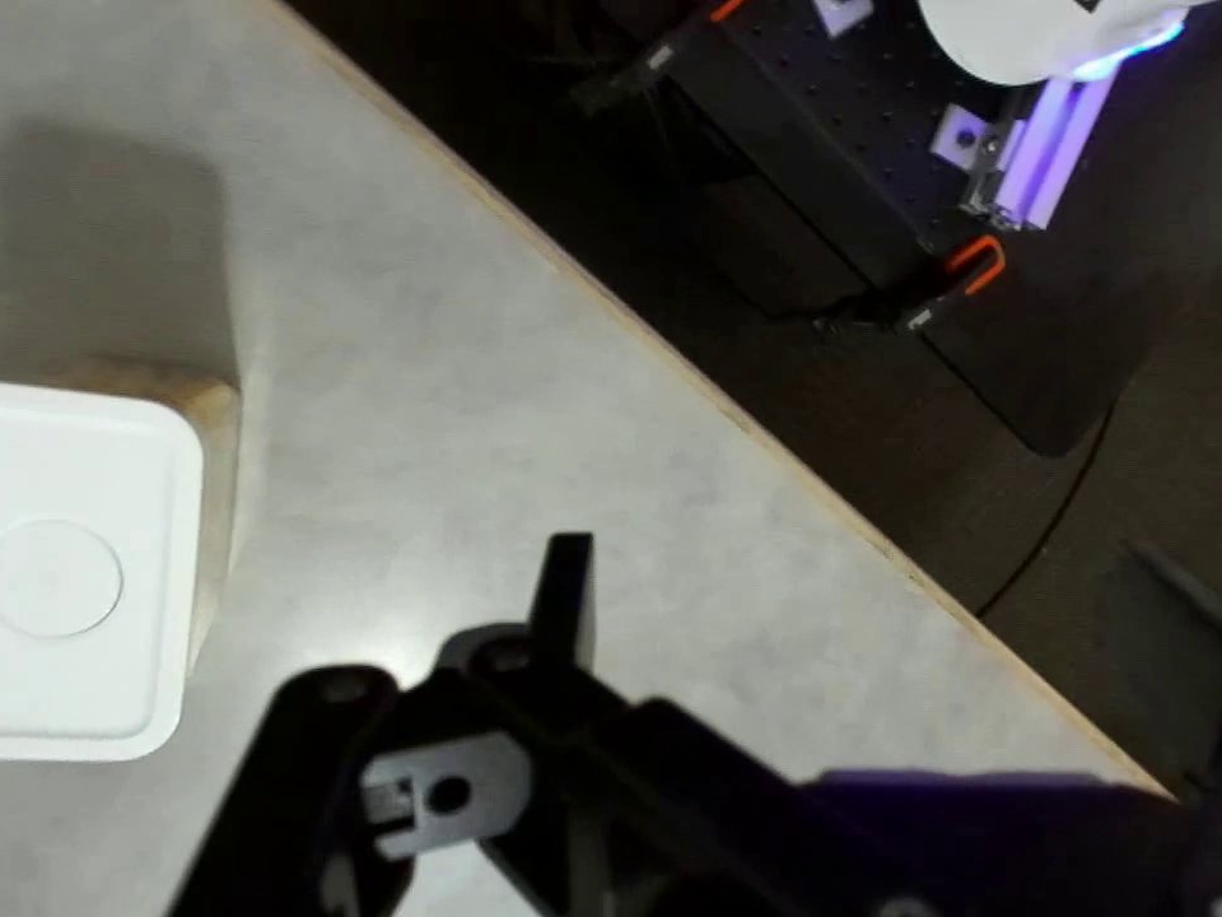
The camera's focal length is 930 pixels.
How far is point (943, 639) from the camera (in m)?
0.710
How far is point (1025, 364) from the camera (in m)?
0.708
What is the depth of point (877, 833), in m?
0.080
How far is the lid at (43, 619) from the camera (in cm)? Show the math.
Physical size: about 15.8 cm
Edges: (36, 758), (55, 390)
Size in the image = sqrt((55 - 36)^2 + (758 - 390)^2) = 368 px
Distance from the camera = focal length * physical size / size in the image = 930 * 15.8 / 368 = 39.9 cm
